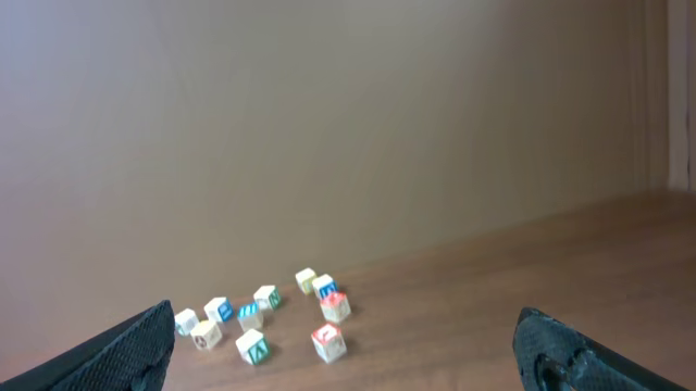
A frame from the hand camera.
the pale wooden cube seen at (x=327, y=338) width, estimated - 0.04 m
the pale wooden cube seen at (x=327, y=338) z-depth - 0.44 m
